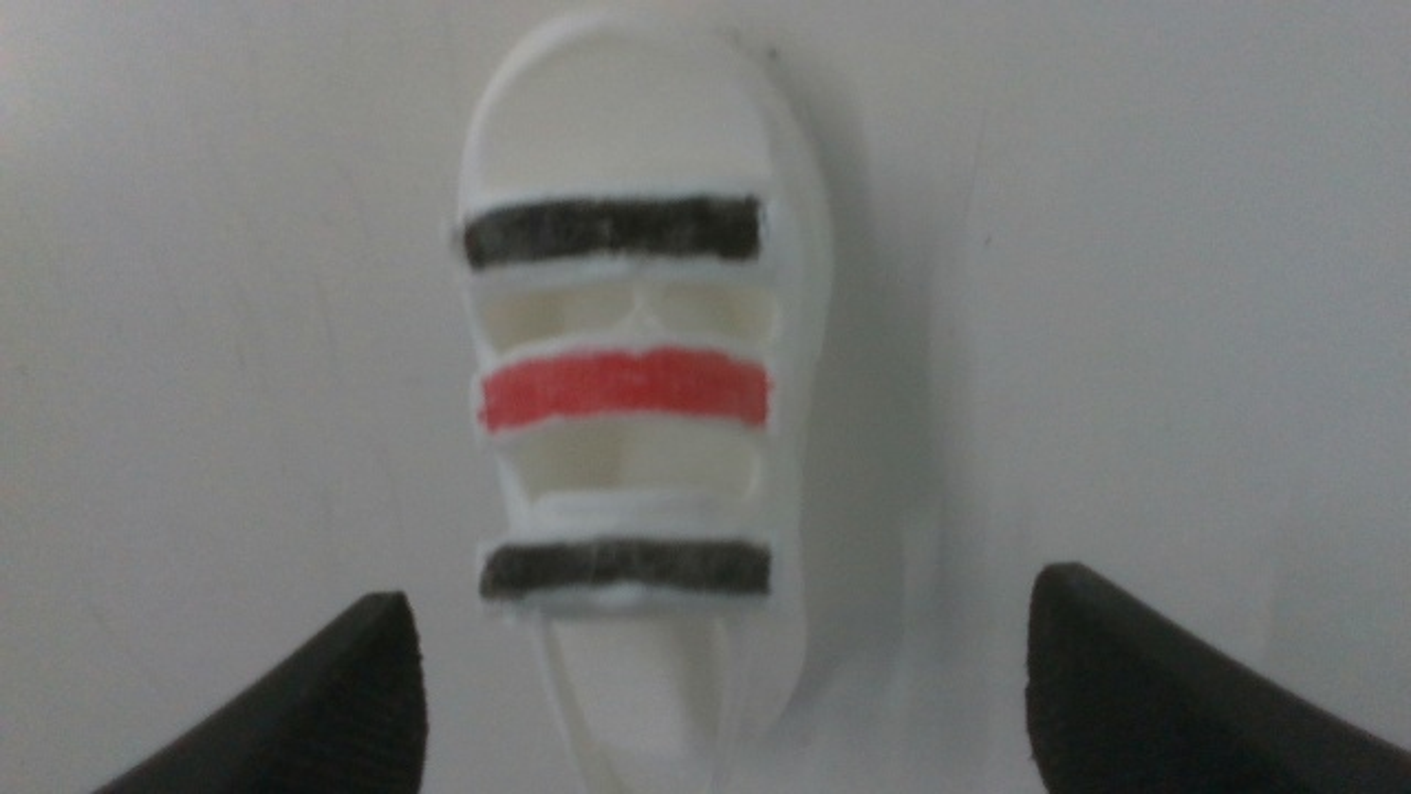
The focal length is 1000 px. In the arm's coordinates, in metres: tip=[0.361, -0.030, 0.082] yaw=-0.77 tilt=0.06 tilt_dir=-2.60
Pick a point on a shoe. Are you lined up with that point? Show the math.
Shoe: at (629, 420)
Where the gripper would land: (735, 569)
Gap right in the image ≈ -0.015 m
Gap up in the image ≈ 0.019 m
Image right, in the arm's axes = (cos(yaw), sin(yaw)) = (cos(-0.77), sin(-0.77)) = (0.718, -0.696)
Image up, in the arm's axes = (-sin(yaw), cos(yaw)) = (0.696, 0.718)
Move = gap right × image right + gap up × image up = -0.015 × (0.718, -0.696) + 0.019 × (0.696, 0.718) = (0.002, 0.024) m
New position = tip + move = (0.361, -0.030) + (0.002, 0.024) = (0.363, -0.006) m
Distance to move = √(0.002² + 0.024²) = 0.024 m
Lined up (within 0.02 m)? 0.024 ≥ 0.02, so no
